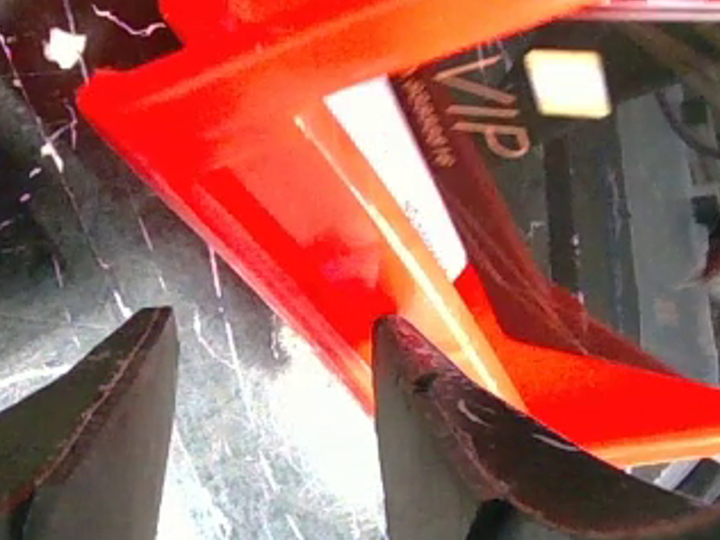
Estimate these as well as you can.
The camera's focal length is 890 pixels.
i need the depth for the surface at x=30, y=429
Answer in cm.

9.0 centimeters.

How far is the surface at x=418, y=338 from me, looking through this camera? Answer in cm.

12.9 centimeters.

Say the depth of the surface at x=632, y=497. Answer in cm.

7.7 centimeters.

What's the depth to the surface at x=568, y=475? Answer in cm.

8.2 centimeters.

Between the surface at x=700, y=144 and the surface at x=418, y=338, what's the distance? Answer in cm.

4.5 centimeters.

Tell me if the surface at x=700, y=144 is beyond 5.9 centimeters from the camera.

Yes.

